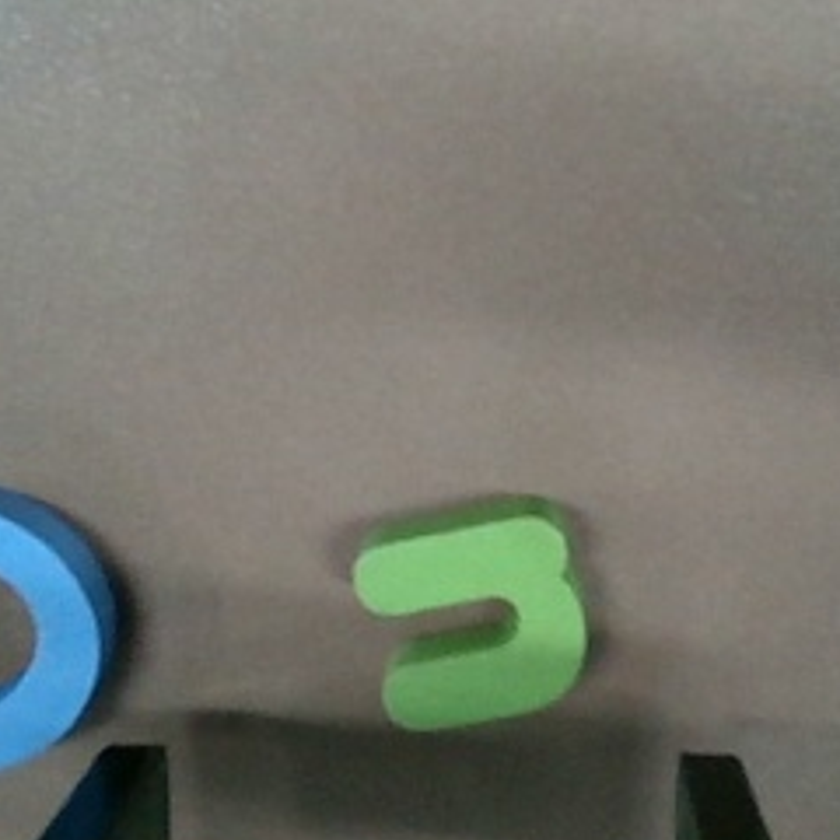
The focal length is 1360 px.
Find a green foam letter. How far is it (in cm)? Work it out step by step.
Position in the image: (481, 614)
Edge pixels: (450, 514), (496, 719)
Size in the image = sqrt((496 - 450)^2 + (719 - 514)^2) = 210 px
Real size: about 2.4 cm
Distance from the camera = focal length * real size / size in the image = 1360 * 2.4 / 210 = 15.5 cm
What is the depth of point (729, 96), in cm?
14.7
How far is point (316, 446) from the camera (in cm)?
15.5
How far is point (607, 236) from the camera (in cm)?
15.0
